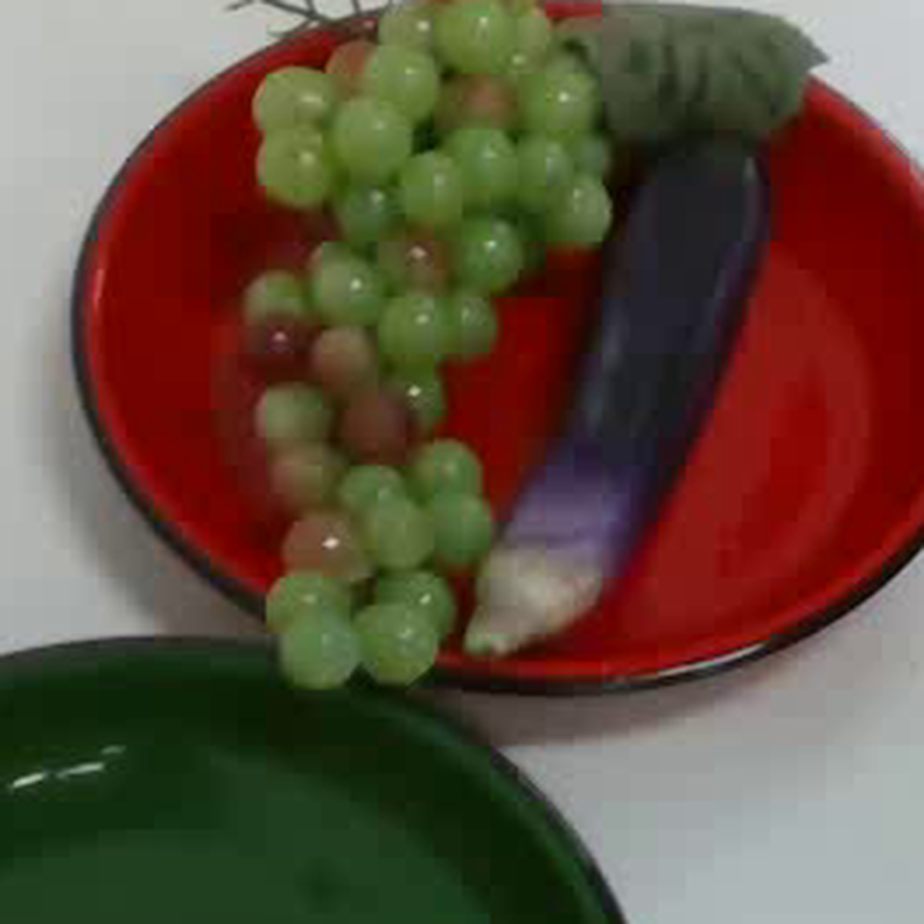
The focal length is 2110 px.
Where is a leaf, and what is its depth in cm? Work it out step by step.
Pixel: (684, 71)
Opposite edges: (693, 8), (693, 131)
Apparent size = 131 − 8 = 123 px
True size ≈ 3.6 cm
Distance from the camera = focal length × true size ÷ apparent size = 2110 × 3.6 ÷ 123 = 61.8 cm
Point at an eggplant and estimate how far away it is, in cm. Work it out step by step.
Pixel: (694, 239)
Opposite edges: (578, 386), (698, 434)
Apparent size = √((698 − 578)² + (434 − 386)²) = 129 px
True size ≈ 3.4 cm
Distance from the camera = focal length × true size ÷ apparent size = 2110 × 3.4 ÷ 129 = 55.6 cm
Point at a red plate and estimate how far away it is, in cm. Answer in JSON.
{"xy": [834, 456], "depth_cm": 58.5}
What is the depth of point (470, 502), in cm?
52.2
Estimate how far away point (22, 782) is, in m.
0.495
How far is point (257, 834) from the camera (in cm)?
49.5
